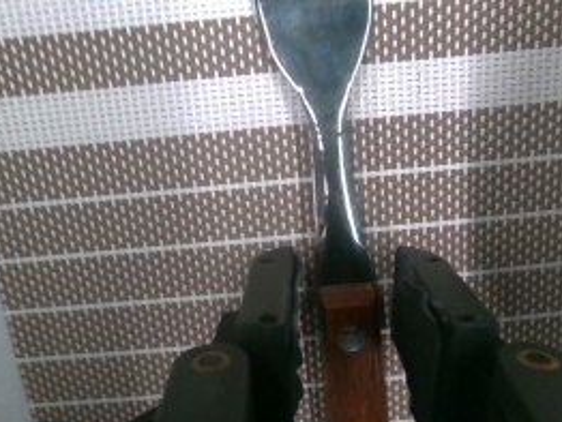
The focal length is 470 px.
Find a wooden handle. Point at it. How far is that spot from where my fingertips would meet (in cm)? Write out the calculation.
Where the fingertips would meet: at (340, 284), depth ≈ 11.2 cm
Wooden handle: at (352, 365), depth ≈ 9.6 cm
Forward = object depth − fingertip depth = 9.6 − 11.2 = -1.6 cm
Right of the fingertips ≈ 0.1 cm
Down from the fingertips ≈ 1.6 cm
Straight-line distance = √(forward² + right² + down²) = √((-1.6)² + 0.1² + 1.6²) = 2.3 cm
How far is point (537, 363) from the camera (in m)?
0.065
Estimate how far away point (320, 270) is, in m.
0.104
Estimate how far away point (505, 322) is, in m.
0.119
